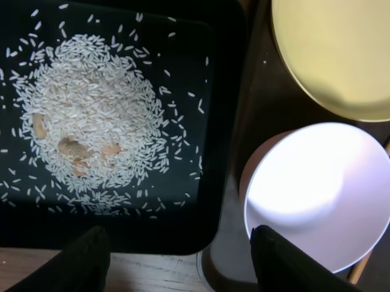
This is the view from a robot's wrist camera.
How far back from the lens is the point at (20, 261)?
216 millimetres
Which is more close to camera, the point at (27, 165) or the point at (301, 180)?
the point at (27, 165)
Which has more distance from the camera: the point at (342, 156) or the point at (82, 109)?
the point at (342, 156)
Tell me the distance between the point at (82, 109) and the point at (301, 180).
194 millimetres
